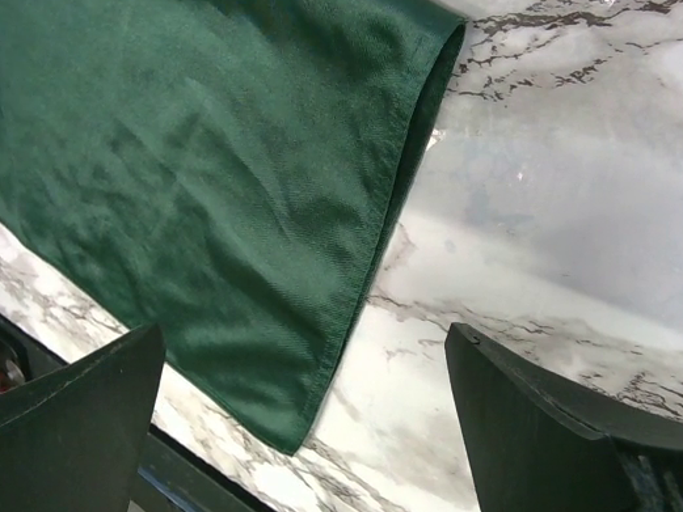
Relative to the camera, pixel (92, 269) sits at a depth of 328 mm.
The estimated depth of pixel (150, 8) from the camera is 211 mm.
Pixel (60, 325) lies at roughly 401 mm from the camera.
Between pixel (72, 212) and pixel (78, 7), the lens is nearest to pixel (78, 7).
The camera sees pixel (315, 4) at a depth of 168 mm.
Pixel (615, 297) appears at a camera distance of 158 mm.
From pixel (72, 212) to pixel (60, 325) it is 133 mm.
